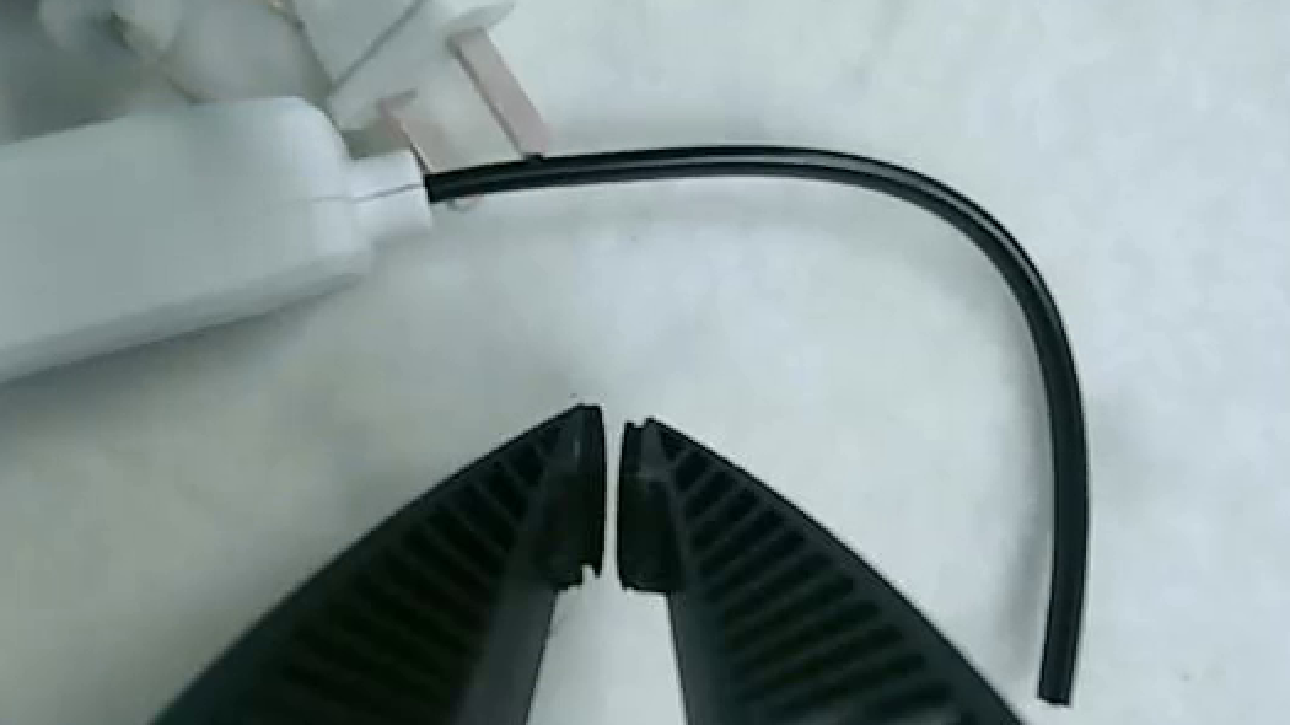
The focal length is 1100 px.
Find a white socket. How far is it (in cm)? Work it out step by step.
Pixel: (94, 249)
Edge pixels: (99, 126), (153, 340)
Size in the image = √((153 − 99)² + (340 − 126)²) = 221 px
Real size ≈ 2.4 cm
Depth = focal length × real size / size in the image = 1100 × 2.4 / 221 = 11.9 cm
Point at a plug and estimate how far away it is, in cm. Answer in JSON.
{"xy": [438, 50], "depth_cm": 12.8}
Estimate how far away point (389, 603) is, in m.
0.098
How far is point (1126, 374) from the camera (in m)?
0.133
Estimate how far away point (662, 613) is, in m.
0.124
